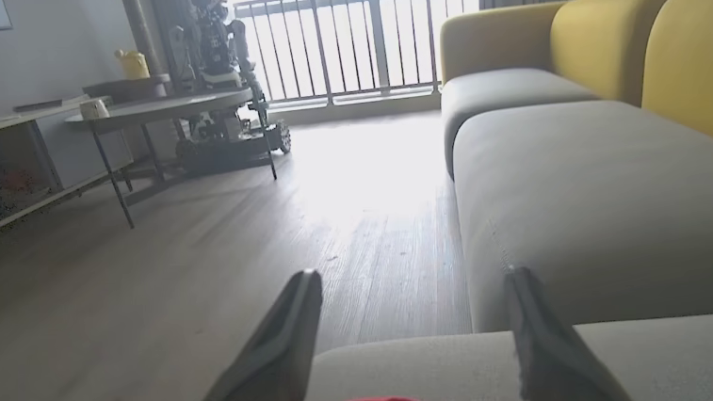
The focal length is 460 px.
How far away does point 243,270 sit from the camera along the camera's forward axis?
4.896ft

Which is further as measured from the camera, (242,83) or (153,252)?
(242,83)

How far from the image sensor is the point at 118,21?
310.0 cm

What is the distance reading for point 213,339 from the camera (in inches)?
46.02

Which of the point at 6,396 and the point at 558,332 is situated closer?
the point at 558,332

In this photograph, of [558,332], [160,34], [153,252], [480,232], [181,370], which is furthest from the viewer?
[160,34]

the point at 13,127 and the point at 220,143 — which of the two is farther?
the point at 220,143

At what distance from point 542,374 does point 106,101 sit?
2.766m

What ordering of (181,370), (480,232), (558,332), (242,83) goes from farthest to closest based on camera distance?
(242,83), (181,370), (480,232), (558,332)

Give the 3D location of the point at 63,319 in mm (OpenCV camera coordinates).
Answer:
(-842, 344, 1398)

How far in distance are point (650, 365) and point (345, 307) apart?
35.75 inches

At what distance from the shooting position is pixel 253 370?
7.9 cm

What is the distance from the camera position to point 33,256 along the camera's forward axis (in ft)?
6.309

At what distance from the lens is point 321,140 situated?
2.997 meters

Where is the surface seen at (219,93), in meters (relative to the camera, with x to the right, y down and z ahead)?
(-0.642, -0.509, 2.270)

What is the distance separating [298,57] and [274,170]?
1560 mm

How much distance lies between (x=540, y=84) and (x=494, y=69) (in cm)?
76.0

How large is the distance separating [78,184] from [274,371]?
2.447m

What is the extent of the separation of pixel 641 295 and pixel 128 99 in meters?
2.644

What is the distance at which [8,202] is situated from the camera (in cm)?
203.2

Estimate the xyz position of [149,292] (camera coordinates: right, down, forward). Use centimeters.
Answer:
(-62.6, 27.9, 146.2)

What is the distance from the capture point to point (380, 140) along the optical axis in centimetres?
274.7

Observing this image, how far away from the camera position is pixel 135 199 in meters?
2.127
